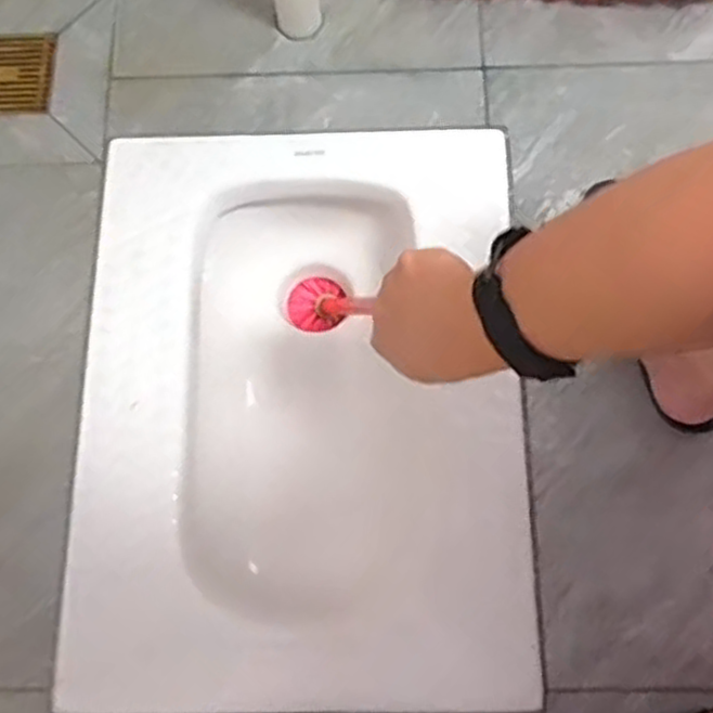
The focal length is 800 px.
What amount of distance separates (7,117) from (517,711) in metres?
0.772

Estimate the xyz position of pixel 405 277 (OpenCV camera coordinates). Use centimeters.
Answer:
(3.3, -5.3, 52.8)

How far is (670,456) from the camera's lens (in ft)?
2.504

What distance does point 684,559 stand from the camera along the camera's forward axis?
732mm

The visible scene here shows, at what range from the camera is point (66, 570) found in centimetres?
74.9

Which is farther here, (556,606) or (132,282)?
(132,282)

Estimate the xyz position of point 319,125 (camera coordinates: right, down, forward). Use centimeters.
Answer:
(-3.9, -24.7, 83.4)

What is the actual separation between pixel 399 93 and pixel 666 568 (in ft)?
1.752

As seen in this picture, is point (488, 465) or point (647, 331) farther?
point (488, 465)

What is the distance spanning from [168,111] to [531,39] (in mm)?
406

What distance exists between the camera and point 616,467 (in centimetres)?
76.0

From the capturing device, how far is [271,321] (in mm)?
904

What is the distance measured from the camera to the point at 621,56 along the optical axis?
84.2 cm

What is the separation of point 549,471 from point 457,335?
0.983 ft

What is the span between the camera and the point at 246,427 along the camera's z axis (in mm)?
847

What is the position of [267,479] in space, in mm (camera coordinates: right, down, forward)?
(-90, 122, 830)

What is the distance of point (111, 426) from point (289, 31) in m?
0.461

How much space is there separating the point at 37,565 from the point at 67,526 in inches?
1.62

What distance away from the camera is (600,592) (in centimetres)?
71.4

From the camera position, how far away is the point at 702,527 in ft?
2.430

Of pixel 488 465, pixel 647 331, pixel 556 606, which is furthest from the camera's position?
pixel 488 465

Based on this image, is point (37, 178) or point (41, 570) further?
point (37, 178)

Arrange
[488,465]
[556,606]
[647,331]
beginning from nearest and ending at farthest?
1. [647,331]
2. [556,606]
3. [488,465]
